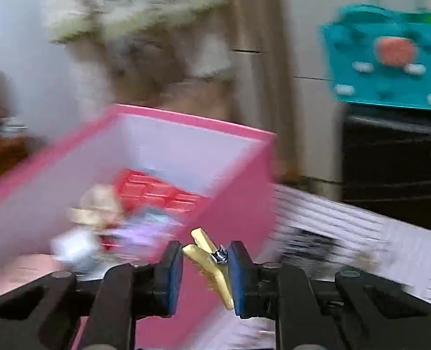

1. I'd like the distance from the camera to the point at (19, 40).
Approximately 130.1 cm.
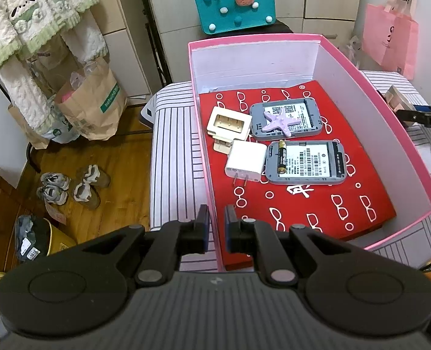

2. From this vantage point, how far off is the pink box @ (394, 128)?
Estimated at 18.0 cm.
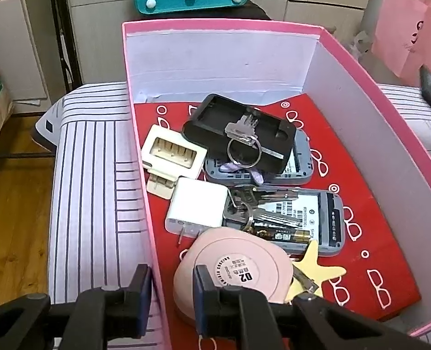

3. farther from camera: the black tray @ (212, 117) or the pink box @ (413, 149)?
The black tray is deeper.
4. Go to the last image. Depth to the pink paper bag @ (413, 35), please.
83.7 cm or so.
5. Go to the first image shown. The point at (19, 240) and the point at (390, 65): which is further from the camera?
That would be the point at (390, 65).
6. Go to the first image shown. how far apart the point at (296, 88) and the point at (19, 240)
Around 95.1 cm, point to point.
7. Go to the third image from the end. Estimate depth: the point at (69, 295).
8.1 cm, roughly.
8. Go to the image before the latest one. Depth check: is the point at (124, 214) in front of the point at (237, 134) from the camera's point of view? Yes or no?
no
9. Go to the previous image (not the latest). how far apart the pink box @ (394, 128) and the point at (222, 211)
Approximately 21.2 cm.
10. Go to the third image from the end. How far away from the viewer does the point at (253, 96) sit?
136.6 cm.
